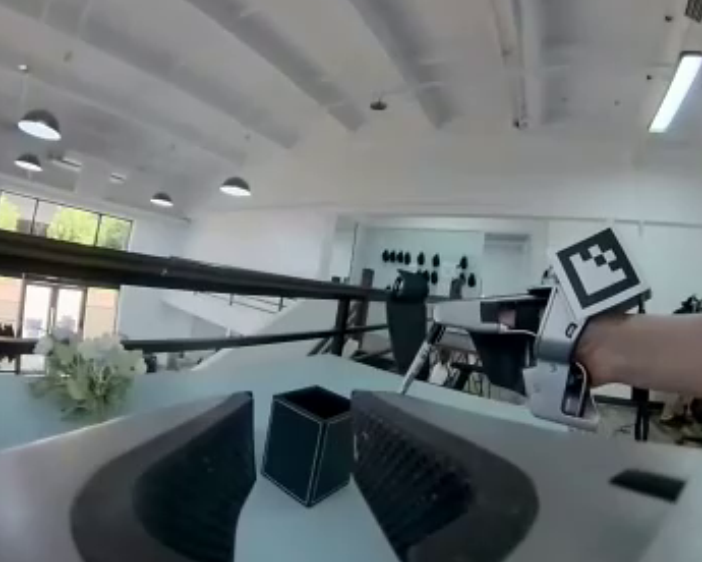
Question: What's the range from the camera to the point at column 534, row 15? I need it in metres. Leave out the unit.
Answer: 1.986

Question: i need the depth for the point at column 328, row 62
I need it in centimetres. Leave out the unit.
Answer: 354.3

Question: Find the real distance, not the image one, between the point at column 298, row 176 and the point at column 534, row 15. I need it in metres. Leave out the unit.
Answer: 4.702

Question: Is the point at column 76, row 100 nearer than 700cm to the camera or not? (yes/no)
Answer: yes

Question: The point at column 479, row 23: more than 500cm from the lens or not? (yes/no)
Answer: no

